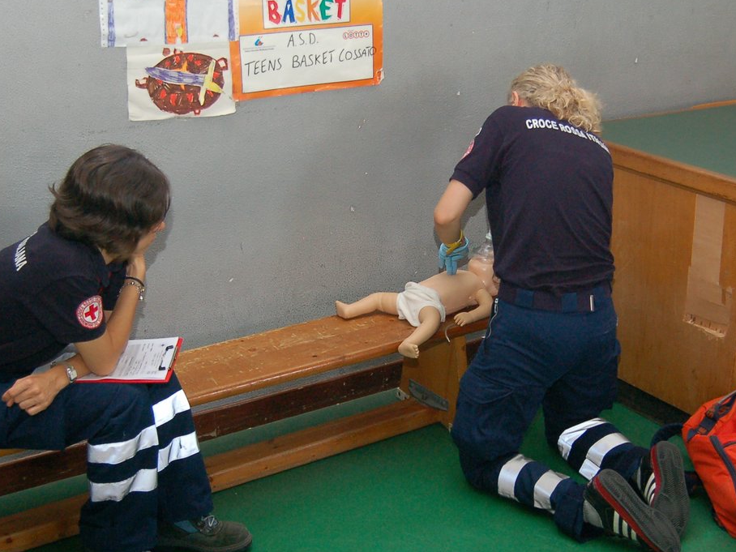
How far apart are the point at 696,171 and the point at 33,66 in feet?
6.96

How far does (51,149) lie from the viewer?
3174mm

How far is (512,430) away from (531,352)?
0.27 meters

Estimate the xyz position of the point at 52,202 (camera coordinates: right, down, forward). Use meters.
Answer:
(-0.97, -0.23, 3.24)

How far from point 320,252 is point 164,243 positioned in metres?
0.62

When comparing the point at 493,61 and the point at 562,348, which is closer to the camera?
the point at 562,348

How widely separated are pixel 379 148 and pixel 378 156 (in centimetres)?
3

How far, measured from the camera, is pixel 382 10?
12.0 feet

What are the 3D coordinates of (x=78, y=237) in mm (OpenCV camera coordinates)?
(-727, -95, 2641)

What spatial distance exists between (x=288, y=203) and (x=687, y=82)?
2.00 metres

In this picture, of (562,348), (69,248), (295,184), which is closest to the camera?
(69,248)

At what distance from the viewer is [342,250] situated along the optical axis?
387 cm

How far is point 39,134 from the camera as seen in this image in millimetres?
3139

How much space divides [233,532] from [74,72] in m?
1.44

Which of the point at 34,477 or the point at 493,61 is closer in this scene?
the point at 34,477

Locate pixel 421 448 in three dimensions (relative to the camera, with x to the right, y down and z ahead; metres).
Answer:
(0.19, 0.61, 3.64)

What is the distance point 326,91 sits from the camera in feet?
11.9

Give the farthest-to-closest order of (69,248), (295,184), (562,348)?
(295,184) > (562,348) > (69,248)

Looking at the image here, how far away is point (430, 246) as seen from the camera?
409 centimetres

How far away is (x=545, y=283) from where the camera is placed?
3.09 metres

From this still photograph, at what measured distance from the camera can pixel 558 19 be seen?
13.4 ft

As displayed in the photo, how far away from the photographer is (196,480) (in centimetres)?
297
